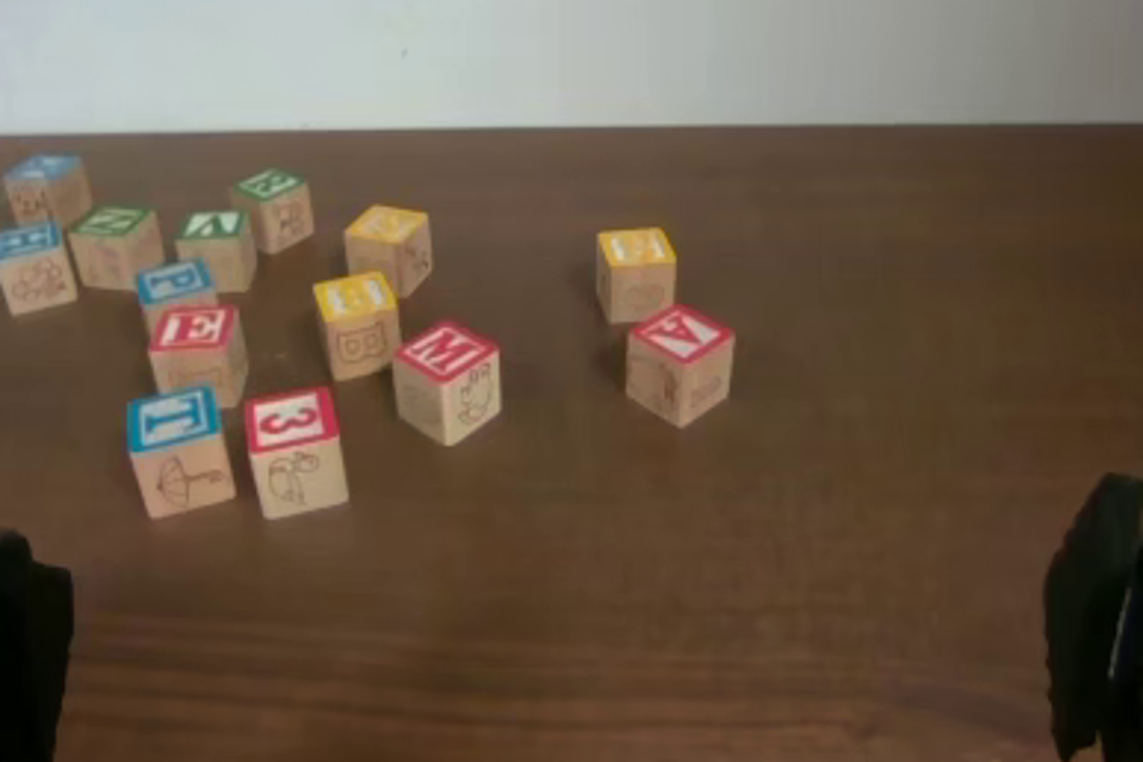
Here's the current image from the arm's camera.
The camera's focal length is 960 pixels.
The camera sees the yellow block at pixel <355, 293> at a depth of 402 mm.
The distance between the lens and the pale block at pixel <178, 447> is 324 mm.
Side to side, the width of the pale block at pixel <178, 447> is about 31 mm.
